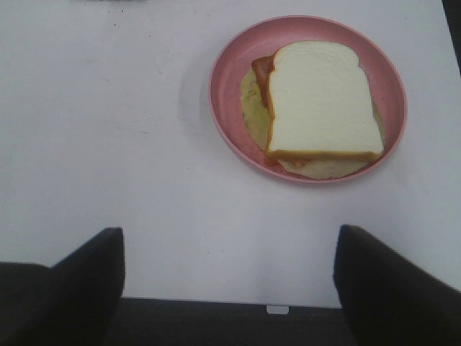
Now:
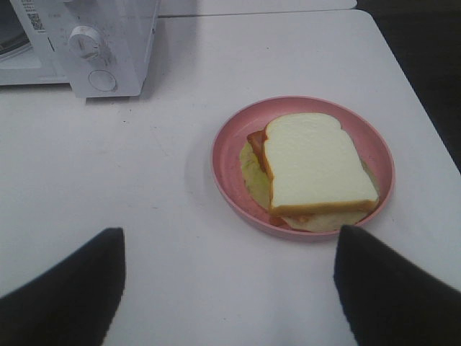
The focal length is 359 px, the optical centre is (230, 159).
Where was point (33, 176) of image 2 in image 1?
[13, 81]
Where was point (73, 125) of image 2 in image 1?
[56, 24]
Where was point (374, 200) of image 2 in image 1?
[378, 152]
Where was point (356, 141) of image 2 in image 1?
[371, 79]
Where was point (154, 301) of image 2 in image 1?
[140, 229]
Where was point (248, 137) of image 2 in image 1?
[253, 63]
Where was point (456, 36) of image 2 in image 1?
out of view
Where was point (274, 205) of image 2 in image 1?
[271, 148]
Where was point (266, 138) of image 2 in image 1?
[273, 68]
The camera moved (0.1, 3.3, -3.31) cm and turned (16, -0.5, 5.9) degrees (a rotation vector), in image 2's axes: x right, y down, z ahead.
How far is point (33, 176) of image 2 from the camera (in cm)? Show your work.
Match in image 1: (13, 81)
Lens distortion: small
Corrected for the turn = (13, 81) rotated by (-16, 0.5, -5.9) degrees = (18, 205)
Parallax in y = 205 - 176 = 29 px
Pixels from centre = 205 - 159 = 46 px
Depth = (focal length × move down - pixels from centre × move ahead) / parallax = (359 × 3.3 - 46 × (-3.31)) / 29 = (1184.7 - (-152.26)) / 29 = 1336.96 / 29 = 46.1 cm
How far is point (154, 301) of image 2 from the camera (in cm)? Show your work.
Match in image 1: (140, 229)
Lens distortion: small
Corrected for the turn = (140, 229) rotated by (-16, 0.5, -5.9) degrees = (148, 352)
Parallax in y = 352 - 301 = 51 px
Pixels from centre = 352 - 159 = 193 px
Depth = (focal length × move down - pixels from centre × move ahead) / parallax = (359 × 3.3 - 193 × (-3.31)) / 51 = (1184.7 - (-638.83)) / 51 = 1823.53 / 51 = 35.8 cm
